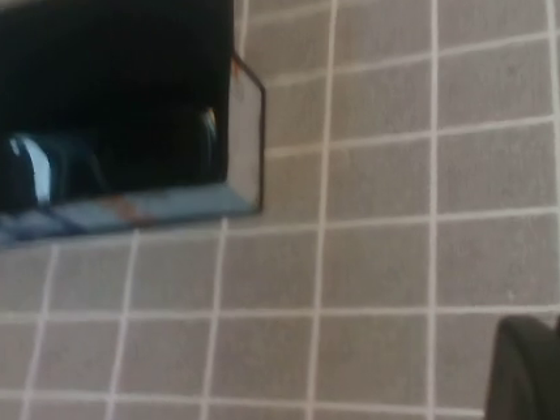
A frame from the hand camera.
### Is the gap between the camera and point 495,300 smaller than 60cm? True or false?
true

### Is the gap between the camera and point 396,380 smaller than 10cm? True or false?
false

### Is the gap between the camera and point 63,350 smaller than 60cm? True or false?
true

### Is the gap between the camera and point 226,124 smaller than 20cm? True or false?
false

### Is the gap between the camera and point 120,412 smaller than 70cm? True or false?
true

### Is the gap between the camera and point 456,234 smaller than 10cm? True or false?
false

